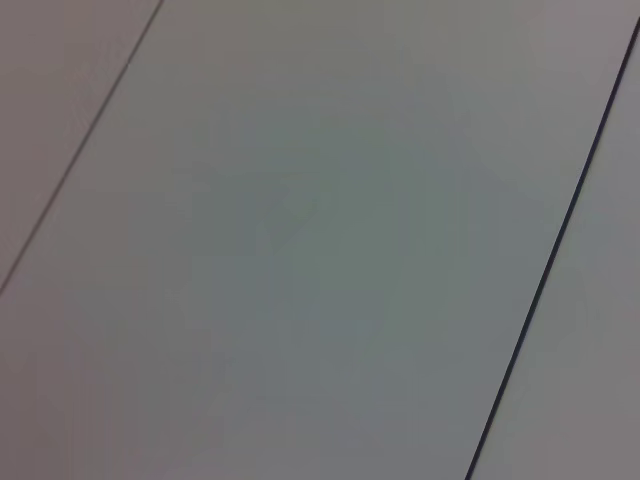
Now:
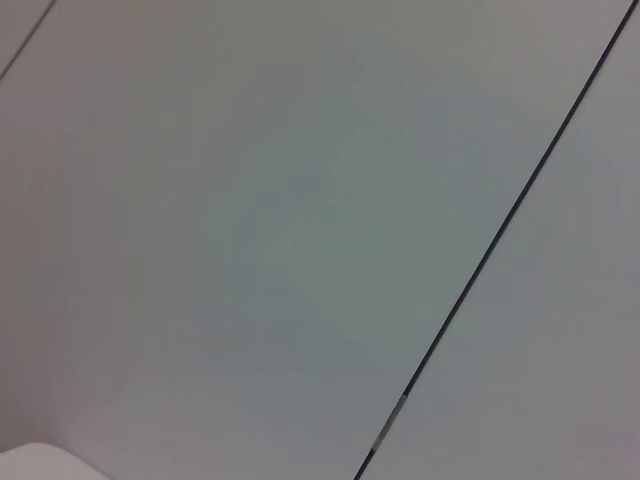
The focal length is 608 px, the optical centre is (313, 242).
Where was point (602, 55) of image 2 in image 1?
[600, 125]
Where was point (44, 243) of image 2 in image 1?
[86, 380]
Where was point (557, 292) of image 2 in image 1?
[599, 365]
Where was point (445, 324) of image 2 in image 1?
[491, 413]
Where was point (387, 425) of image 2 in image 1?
out of view
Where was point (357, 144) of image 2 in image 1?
[375, 242]
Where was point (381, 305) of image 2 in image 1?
[423, 401]
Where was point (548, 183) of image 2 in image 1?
[570, 256]
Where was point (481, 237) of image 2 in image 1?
[512, 318]
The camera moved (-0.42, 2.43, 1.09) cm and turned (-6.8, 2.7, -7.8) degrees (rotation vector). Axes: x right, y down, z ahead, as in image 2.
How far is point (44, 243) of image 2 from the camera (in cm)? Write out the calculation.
Match in image 1: (86, 380)
Lens distortion: small
Corrected for the turn = (86, 380) rotated by (6.8, -2.7, 7.8) degrees = (45, 274)
Parallax in y = 274 - 243 = 31 px
Pixels from centre = 274 - 242 = 32 px
Depth = (focal length · move down - pixels from centre · move ahead) / parallax = (608 · 2.43 - 32 · 1.09) / 31 = (1477.44 - 34.88) / 31 = 1442.56 / 31 = 46.5 cm
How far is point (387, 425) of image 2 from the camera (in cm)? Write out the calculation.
Match in image 1: out of view, so can't triangulate
Depth ≈ 44.7 cm
